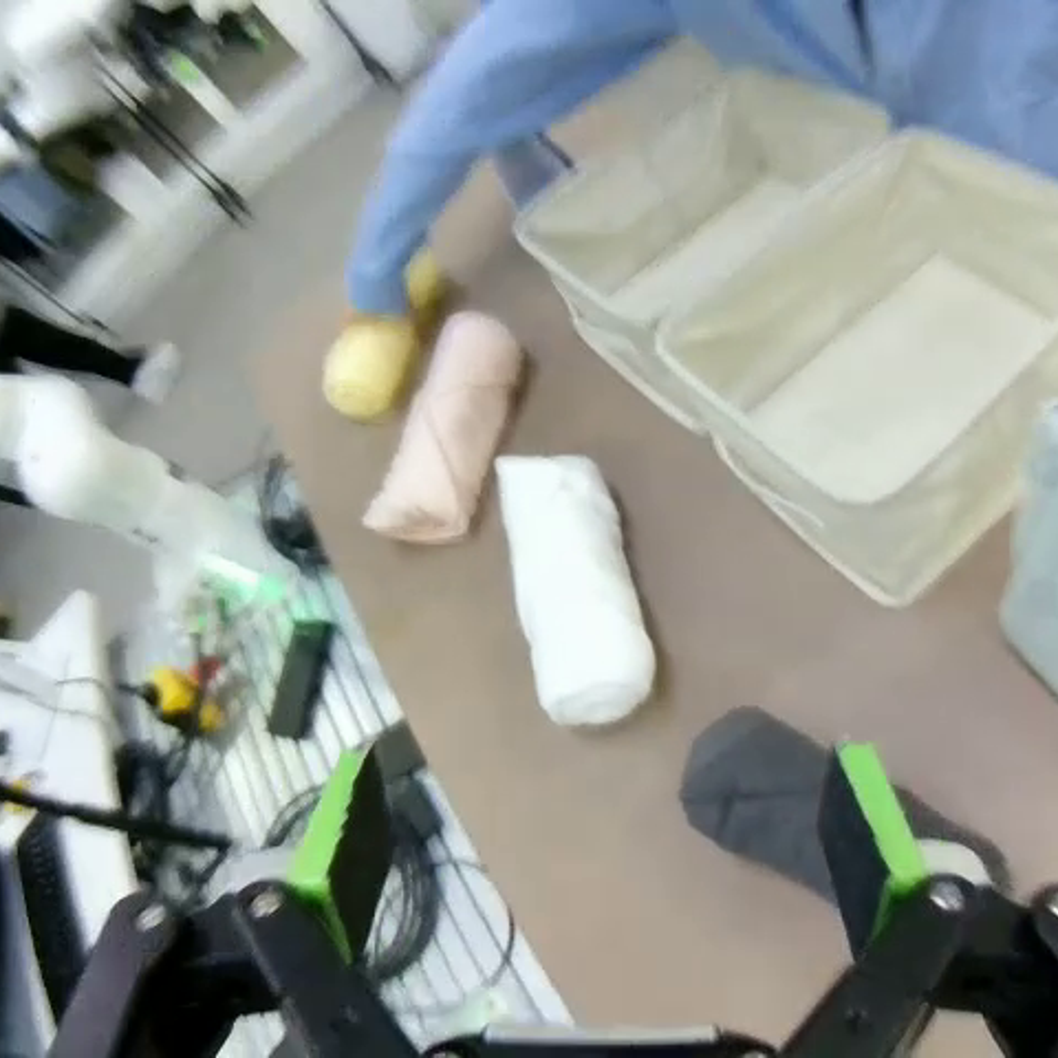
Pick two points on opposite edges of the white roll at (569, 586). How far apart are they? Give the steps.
Physical span ~ 8.3 cm
Edges: (517, 599), (628, 572)
Span in the image = sqrt((628 - 517)**2 + (599 - 572)**2) = 114 px
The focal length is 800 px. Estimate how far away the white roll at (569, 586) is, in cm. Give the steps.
Distance = focal length * physical span / span in the image = 800 * 8.3 / 114 = 58.2 cm
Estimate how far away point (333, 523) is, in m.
0.810
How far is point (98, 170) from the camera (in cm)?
332.7
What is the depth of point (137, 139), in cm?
334.5
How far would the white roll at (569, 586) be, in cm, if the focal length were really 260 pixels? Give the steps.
Distance = focal length * physical span / span in the image = 260 * 8.3 / 114 = 18.9 cm
